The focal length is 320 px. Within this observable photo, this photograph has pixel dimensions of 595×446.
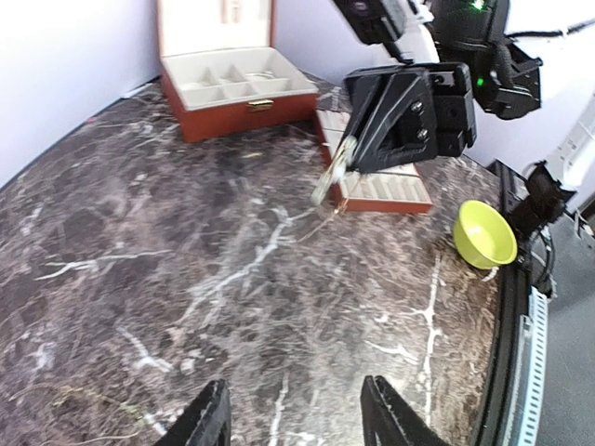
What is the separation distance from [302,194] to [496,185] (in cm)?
45.0

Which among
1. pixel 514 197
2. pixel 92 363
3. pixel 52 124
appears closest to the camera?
pixel 92 363

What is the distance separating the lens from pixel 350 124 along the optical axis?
0.634 ft

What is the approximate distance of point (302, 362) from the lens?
0.307 meters

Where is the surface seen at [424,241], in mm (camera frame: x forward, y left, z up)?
(439, -197, -25)

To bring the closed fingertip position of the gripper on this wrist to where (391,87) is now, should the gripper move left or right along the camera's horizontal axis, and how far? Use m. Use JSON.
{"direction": "right", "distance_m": 0.063}

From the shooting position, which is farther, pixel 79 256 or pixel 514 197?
pixel 514 197

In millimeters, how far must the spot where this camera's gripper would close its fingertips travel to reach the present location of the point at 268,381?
221

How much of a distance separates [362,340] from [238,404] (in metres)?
0.150

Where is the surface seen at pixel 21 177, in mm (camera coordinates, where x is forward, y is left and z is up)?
(353, 396, 68)

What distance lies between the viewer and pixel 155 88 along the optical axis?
0.524 m

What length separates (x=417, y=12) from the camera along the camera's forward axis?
168 millimetres

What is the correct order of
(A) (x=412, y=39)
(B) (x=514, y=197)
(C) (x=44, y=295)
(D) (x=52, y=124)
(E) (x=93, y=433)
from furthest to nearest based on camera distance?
(B) (x=514, y=197) > (D) (x=52, y=124) > (C) (x=44, y=295) > (E) (x=93, y=433) > (A) (x=412, y=39)

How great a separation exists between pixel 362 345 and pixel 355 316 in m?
0.035

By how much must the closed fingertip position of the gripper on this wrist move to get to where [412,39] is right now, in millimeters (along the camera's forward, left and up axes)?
(87, -80, 178)

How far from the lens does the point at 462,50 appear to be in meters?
0.216

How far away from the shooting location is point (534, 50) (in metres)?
0.222

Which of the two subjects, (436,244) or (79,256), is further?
(436,244)

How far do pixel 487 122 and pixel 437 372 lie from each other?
0.577 meters

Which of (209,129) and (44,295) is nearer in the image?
(44,295)

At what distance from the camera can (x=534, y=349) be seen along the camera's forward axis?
1.181ft

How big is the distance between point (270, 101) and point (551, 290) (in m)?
0.597

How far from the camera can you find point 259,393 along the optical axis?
0.279 metres

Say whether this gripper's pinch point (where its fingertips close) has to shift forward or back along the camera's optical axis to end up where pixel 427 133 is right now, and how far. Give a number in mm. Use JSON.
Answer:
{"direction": "forward", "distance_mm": 103}

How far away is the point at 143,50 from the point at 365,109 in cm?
51.2

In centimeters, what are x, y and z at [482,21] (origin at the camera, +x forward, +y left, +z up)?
(19.1, -15.8, 16.5)

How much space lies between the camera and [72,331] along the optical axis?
0.874 feet
